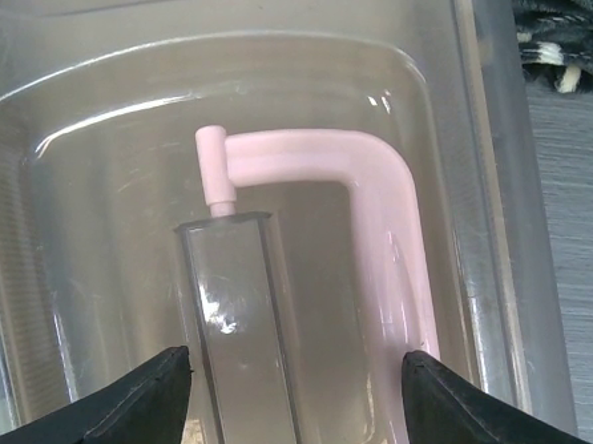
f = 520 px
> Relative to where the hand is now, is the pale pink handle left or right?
Right
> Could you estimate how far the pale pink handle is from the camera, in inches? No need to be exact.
6 inches
